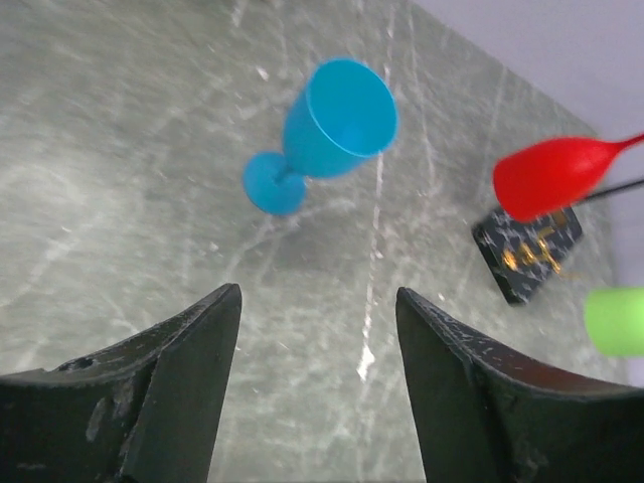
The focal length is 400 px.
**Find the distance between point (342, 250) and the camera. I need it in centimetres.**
Approx. 46.6 cm

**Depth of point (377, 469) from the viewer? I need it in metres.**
Approx. 0.425 m

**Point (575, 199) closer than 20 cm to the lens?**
No

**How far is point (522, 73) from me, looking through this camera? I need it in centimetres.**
Approx. 76.4 cm

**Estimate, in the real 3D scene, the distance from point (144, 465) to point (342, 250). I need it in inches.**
Approx. 15.7 in

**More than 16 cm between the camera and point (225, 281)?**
Yes

